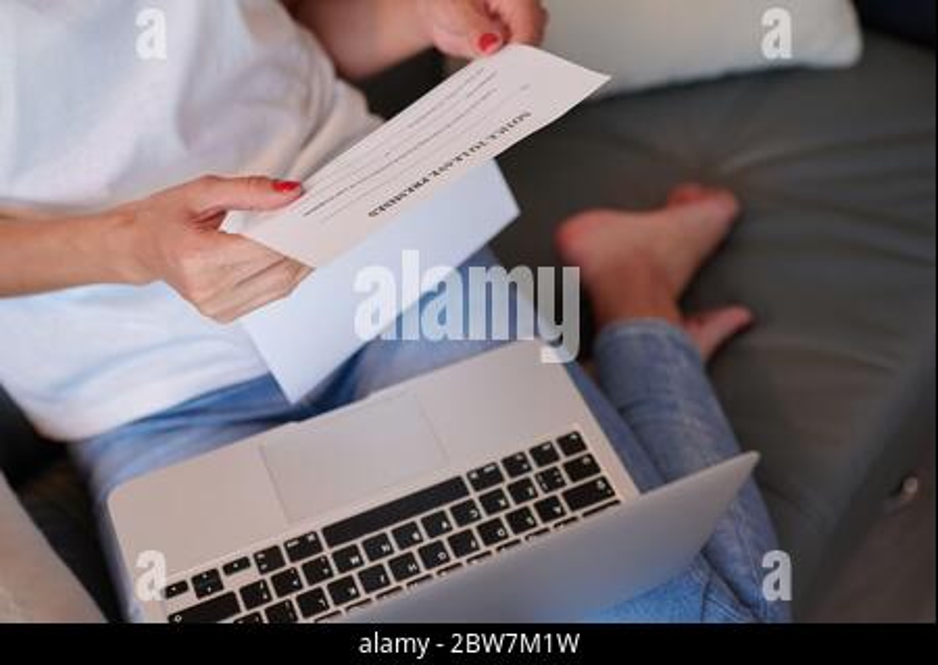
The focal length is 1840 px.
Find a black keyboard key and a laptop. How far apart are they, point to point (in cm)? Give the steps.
Black keyboard key: pixel (395, 511), depth ≈ 112.8 cm
Laptop: pixel (422, 511), depth ≈ 112.8 cm
Offset in the image plane ≈ 1.7 cm
Depth offset = 112.8 − 112.8 = 0.0 cm
Straight-line distance = √(offset in the image plane² + depth offset²) = √(1.7² + 0.0²) = 1.7 cm
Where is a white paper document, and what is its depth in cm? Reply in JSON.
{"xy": [422, 151], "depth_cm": 97.9}
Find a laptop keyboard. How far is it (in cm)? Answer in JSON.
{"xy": [403, 540], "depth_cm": 111.6}
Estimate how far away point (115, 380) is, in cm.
117.7
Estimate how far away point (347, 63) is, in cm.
130.5
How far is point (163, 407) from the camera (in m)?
1.185
